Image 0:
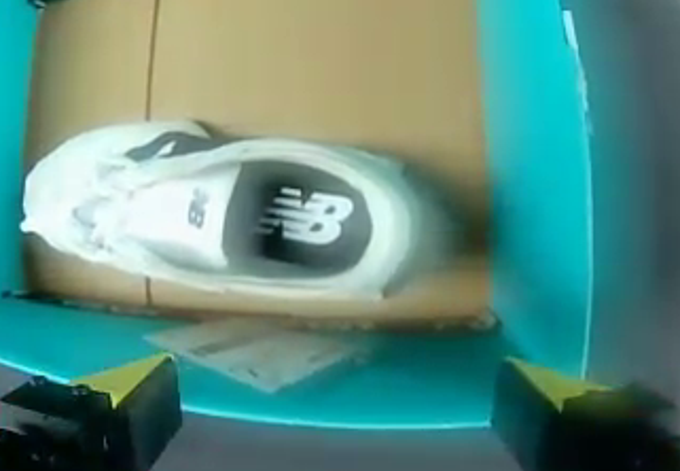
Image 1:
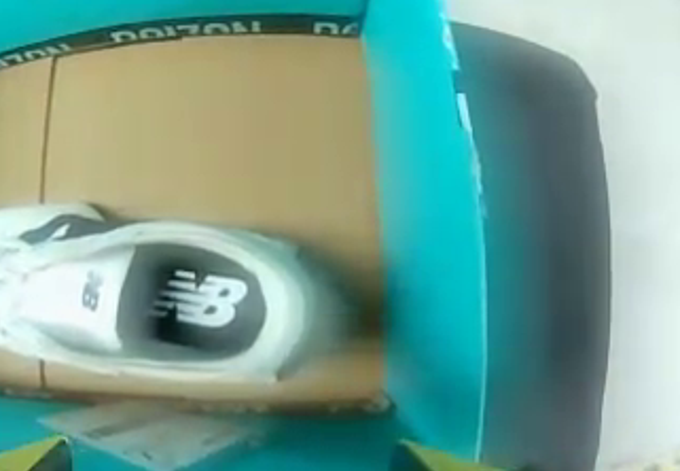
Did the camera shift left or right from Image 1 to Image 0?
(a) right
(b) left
(b)
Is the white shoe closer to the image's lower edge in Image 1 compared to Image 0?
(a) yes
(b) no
(a)
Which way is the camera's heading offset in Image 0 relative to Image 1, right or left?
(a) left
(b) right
(a)
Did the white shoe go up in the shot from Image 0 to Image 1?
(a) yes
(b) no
(b)
